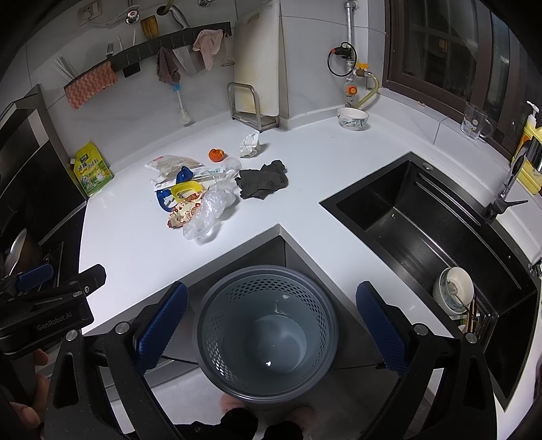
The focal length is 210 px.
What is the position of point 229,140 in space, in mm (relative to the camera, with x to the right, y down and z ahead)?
(-143, -301, 637)

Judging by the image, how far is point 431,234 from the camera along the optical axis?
546 mm

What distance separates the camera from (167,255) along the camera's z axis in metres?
0.364

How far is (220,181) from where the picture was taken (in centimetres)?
48.9

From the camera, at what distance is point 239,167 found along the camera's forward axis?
50.0 cm

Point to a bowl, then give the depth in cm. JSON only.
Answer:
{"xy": [352, 118], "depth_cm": 57.5}

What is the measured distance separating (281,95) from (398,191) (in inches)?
19.62

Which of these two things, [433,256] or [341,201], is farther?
[433,256]

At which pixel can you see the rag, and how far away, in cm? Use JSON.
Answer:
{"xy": [262, 179], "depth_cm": 43.5}

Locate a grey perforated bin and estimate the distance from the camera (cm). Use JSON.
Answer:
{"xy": [267, 333], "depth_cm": 56.0}

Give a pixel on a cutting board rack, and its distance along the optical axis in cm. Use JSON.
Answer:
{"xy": [258, 114], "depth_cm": 59.5}

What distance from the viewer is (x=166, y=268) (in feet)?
1.130

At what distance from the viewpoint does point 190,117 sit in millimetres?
666

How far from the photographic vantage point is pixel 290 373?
1.477 ft

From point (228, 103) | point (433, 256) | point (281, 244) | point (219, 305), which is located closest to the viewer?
point (219, 305)

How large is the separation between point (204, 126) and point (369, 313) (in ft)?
2.765

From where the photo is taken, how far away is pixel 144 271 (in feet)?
1.123

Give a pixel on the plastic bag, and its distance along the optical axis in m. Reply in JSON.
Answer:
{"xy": [208, 211], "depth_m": 0.373}

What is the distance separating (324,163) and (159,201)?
43.2cm

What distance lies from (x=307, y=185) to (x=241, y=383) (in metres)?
0.440

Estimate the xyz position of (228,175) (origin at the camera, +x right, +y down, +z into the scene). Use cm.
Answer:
(-10.6, -13.5, 48.7)

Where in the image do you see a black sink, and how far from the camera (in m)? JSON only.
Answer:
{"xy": [426, 229], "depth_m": 0.555}

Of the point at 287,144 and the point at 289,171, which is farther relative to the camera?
the point at 287,144
